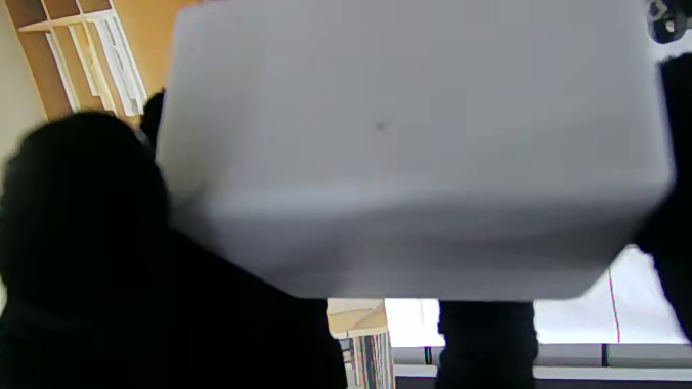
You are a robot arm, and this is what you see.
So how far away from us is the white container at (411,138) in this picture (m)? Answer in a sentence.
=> Looking through the camera, the white container at (411,138) is about 0.072 meters away.
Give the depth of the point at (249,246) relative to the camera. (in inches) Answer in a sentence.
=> The distance between the lens and the point at (249,246) is 3.4 inches.
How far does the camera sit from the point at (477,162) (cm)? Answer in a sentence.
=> From the lens, the point at (477,162) is about 7.0 centimeters away.
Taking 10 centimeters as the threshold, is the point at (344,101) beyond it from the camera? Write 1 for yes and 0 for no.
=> 0
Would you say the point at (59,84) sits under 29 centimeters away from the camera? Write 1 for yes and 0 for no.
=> 0
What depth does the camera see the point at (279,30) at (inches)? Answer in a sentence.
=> The point at (279,30) appears at a camera distance of 3.2 inches.
